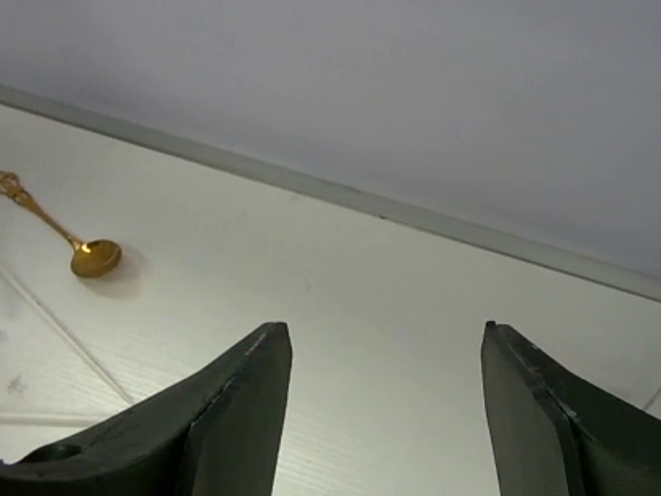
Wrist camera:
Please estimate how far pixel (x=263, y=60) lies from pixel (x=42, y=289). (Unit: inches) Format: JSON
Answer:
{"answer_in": 10.8}
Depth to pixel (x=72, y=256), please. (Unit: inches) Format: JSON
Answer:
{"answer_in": 23.0}
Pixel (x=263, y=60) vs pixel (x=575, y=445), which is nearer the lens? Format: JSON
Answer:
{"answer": "pixel (x=575, y=445)"}
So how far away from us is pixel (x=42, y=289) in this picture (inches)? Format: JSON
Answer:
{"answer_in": 22.3}
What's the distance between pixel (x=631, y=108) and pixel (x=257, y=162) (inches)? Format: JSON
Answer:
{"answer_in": 14.2}
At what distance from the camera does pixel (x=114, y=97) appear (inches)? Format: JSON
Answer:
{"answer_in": 26.6}
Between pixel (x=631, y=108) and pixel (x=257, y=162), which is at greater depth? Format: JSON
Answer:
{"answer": "pixel (x=257, y=162)"}
